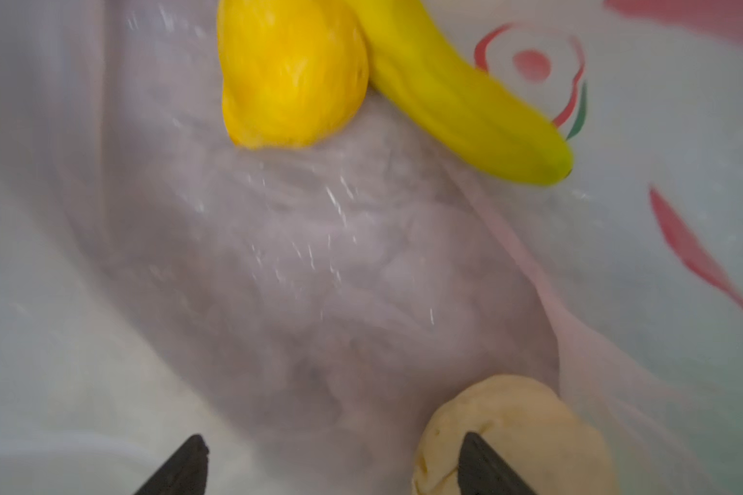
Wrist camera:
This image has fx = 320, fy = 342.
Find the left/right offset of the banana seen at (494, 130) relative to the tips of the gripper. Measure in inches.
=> right: 2.6
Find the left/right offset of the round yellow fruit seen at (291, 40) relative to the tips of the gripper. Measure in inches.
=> left: 0.5
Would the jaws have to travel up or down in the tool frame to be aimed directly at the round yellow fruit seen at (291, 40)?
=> up
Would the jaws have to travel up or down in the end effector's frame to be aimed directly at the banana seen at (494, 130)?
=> up
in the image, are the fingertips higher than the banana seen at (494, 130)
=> Nope
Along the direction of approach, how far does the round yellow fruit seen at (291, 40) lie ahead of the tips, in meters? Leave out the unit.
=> 0.056
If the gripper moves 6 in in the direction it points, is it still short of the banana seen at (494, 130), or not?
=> Nope
